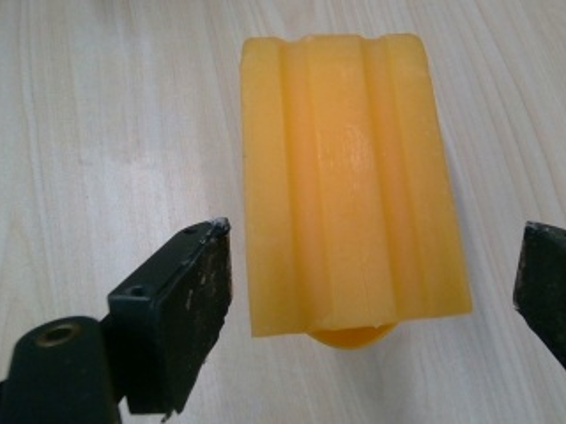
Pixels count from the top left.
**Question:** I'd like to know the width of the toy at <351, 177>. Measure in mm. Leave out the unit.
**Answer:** 70

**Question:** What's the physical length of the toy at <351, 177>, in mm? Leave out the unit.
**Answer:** 117

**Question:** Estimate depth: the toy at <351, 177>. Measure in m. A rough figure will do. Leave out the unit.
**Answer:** 0.13

